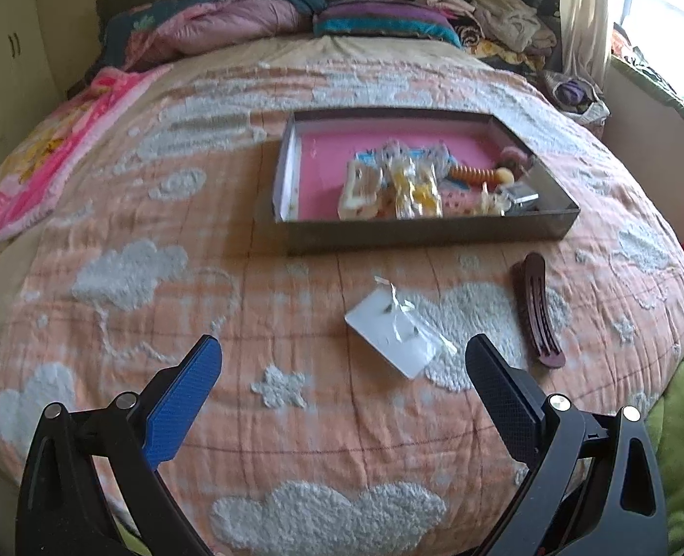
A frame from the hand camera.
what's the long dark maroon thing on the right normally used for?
holding hair in place
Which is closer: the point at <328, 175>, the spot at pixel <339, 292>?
the spot at pixel <339, 292>
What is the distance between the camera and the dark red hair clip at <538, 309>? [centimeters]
22 centimetres
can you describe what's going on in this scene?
a two-fingered gripper is reaching over a bed with a peach plaid cover that has fluffy white clouds and stars on it. a shallow box with a pink inside holds a bunch of small items, and a white card-like piece and a dark maroon clip lie in front of it. folded bedding and piles of fabric are at the far end, with a bright window on the right.
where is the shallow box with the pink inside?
it's lying on top of the patterned bedspread.
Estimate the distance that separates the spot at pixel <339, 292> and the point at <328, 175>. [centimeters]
15 centimetres
